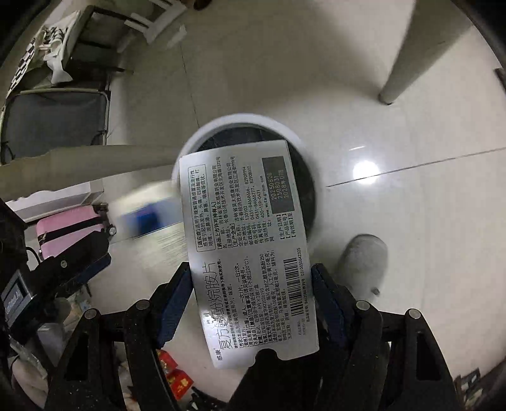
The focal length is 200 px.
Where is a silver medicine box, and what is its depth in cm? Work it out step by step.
Pixel: (250, 247)
Opposite edges: (189, 263), (307, 245)
Apparent size = sqrt((307 - 189)**2 + (263 - 245)**2) = 119 px
Physical size ~ 7.0 cm
Depth = focal length * physical size / apparent size = 200 * 7.0 / 119 = 11.8 cm
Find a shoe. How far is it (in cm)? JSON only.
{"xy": [364, 259], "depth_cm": 41.4}
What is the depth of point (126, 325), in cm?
6.1
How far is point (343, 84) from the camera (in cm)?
37.1
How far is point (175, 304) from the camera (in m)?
0.086
